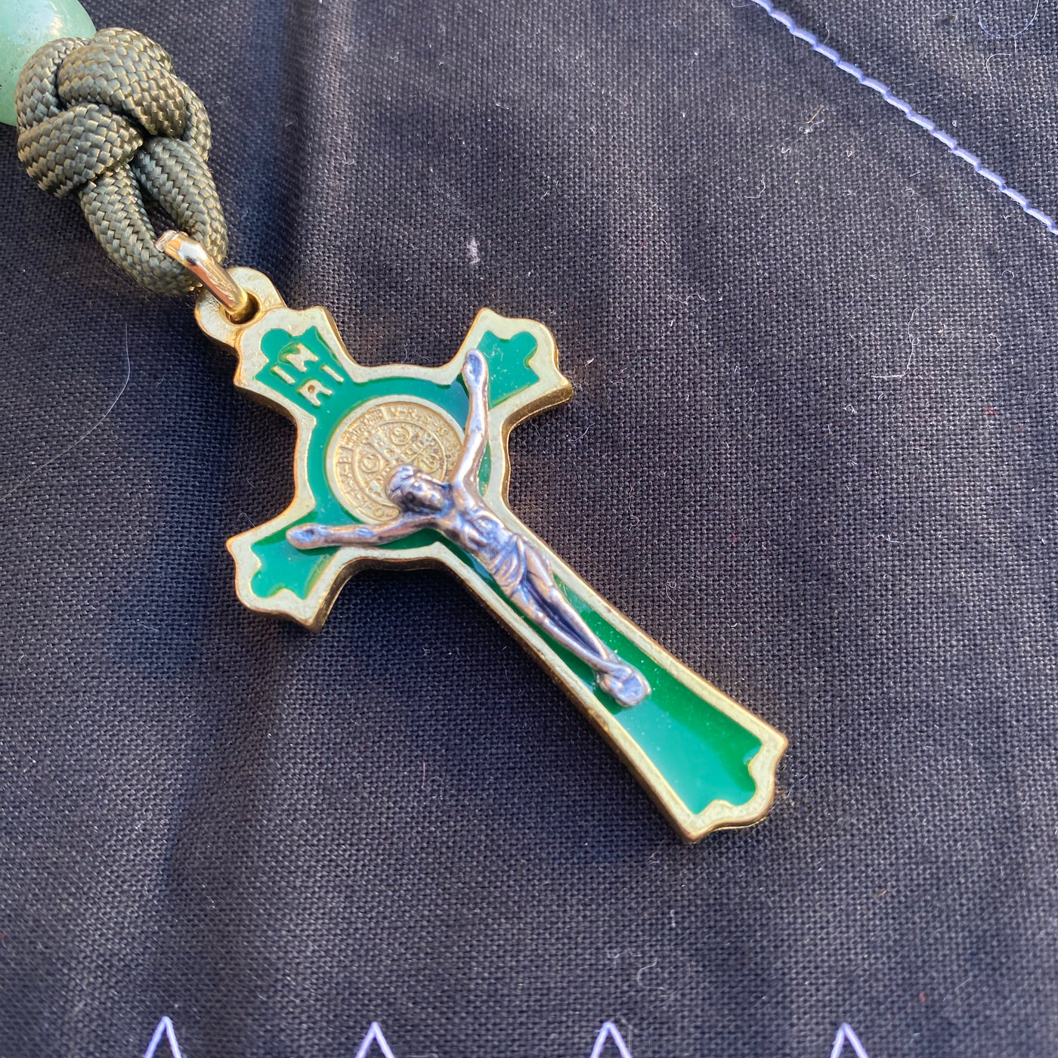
> Kindly provide the distance between the green enamel cross located at x=428, y=438 and the pendant bail located at x=208, y=273. (in cm)
approx. 1.6 cm
> What's the distance to the crucified jesus figure from the camera position? (in cm)
approx. 7.7 cm
> how far away is the circular medal emblem from the camera in this shot
(in cm)
approx. 8.1 cm
> Tell me how far into the scene the green enamel cross sits, measured from the camera. (in cm)
approx. 8.1 cm
> Distance of the braided paracord cord from camera < 3.6 cm?
no
> distance from camera to the pendant bail? (in cm)
approx. 7.9 cm
